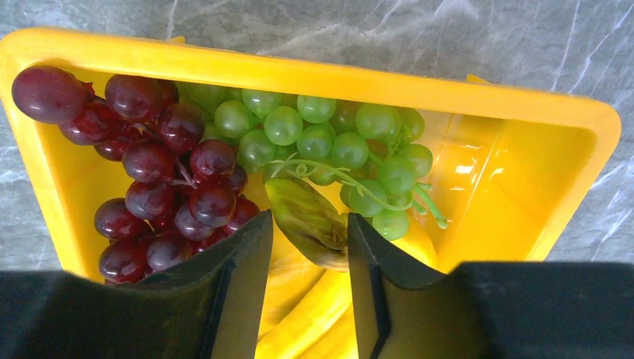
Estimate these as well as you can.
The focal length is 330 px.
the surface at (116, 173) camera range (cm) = 16.7
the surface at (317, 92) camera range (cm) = 12.2
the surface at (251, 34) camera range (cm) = 16.7
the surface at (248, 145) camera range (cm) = 15.5
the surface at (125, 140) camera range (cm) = 14.6
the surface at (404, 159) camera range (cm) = 16.0
